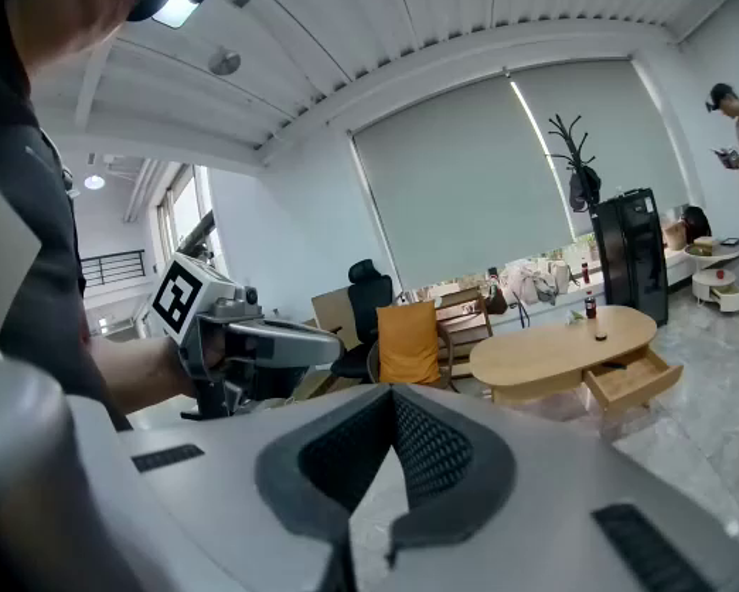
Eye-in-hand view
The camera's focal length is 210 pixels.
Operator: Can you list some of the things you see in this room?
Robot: Wooden table, chairs, orange cushion, coat rack, black cabinet-like case, bottles, window blinds, people.
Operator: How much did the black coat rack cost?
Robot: Can't tell from the photo.
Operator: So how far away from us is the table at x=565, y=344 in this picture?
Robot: 78 cm.
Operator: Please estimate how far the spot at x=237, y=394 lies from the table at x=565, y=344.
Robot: 123 cm.
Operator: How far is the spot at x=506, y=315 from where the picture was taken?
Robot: 163 cm.
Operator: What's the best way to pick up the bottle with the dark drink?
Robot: Grip it around the middle, keeping it upright.
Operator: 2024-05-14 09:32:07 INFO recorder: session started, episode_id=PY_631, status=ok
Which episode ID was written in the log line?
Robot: The log line gives the episode ID as PY_631.
